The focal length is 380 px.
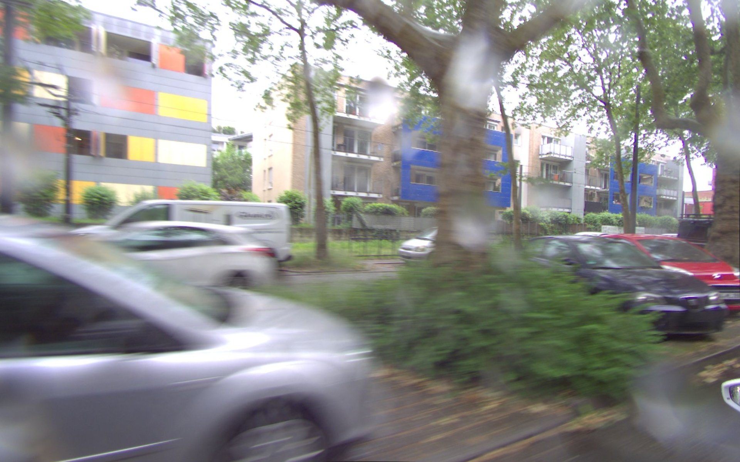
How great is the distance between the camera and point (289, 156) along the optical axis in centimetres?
2771

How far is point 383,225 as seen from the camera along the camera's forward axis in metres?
26.0

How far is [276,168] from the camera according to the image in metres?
30.6

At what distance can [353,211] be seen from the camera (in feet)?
82.5

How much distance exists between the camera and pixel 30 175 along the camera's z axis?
20.3 m

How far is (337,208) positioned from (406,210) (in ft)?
21.7

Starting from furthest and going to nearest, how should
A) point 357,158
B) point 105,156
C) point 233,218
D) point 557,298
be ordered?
point 357,158, point 105,156, point 233,218, point 557,298

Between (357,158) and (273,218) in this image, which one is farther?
(357,158)

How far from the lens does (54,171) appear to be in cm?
2077

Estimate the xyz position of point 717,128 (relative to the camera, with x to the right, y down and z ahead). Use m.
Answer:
(8.76, -2.59, 9.65)

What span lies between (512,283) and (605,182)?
49805 mm

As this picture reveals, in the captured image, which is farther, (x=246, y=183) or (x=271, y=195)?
(x=246, y=183)

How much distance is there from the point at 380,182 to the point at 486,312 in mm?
27739

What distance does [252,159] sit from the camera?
38.0 metres

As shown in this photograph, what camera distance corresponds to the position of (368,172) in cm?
3097

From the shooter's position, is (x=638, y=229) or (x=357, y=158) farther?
(x=638, y=229)

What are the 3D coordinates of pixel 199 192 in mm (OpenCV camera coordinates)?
(-9913, -2270, 21626)

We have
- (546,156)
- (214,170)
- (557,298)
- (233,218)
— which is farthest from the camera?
(546,156)

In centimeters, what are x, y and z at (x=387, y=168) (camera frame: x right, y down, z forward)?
(123, -530, 3181)

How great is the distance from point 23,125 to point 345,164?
62.4 ft

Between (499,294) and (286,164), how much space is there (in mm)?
25880

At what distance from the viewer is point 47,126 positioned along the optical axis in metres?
20.6

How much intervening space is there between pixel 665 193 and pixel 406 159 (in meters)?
44.8
